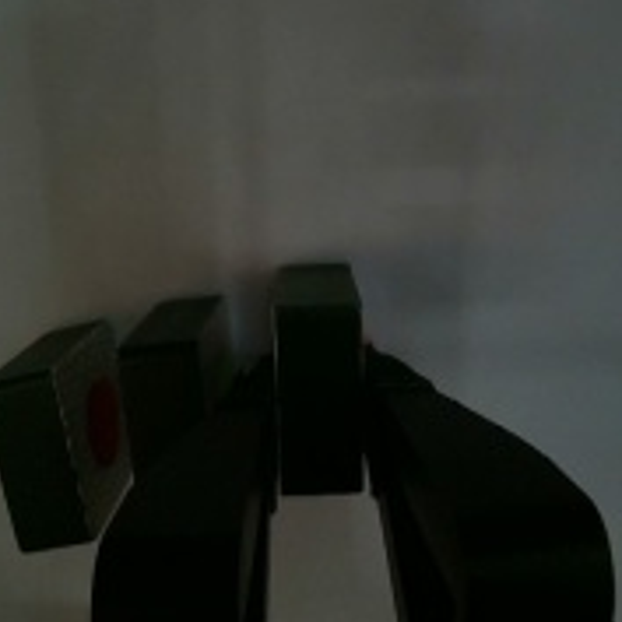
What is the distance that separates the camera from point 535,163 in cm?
15.0

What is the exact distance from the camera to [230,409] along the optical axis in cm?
11.1

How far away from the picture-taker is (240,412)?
0.109 meters

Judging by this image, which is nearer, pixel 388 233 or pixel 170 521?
pixel 170 521

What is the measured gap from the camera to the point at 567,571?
72 mm

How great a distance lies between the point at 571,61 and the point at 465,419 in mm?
89

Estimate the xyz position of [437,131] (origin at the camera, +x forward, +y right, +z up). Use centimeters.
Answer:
(14.9, 3.4, 3.6)

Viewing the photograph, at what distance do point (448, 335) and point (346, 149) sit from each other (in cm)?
4.9

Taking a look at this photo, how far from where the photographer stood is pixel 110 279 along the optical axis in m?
0.158

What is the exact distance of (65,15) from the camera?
144mm

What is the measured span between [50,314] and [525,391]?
5.57 inches

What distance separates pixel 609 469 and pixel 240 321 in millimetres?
116

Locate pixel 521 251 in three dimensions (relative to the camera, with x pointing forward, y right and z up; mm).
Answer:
(155, 59, 12)

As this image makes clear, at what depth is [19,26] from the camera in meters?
0.145

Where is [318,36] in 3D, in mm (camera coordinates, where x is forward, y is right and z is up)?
(145, 2, 54)

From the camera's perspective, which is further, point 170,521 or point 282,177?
point 282,177

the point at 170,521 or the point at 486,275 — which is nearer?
the point at 170,521

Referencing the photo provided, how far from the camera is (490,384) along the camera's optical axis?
0.162 metres

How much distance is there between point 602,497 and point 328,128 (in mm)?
118

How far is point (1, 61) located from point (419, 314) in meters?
0.128

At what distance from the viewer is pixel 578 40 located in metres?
0.146
